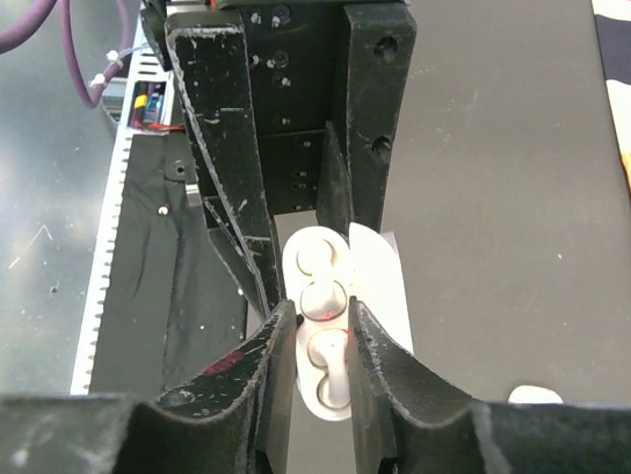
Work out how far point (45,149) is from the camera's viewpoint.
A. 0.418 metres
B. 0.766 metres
A
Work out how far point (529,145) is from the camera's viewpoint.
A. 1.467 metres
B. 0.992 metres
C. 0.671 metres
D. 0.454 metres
D
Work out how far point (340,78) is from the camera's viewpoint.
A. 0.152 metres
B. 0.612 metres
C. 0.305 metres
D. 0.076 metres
A
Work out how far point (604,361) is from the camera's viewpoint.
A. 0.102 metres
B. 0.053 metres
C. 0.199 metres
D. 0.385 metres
D
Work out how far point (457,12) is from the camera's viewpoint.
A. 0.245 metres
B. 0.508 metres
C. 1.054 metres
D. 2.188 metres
B
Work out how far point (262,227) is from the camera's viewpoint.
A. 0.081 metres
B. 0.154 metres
B
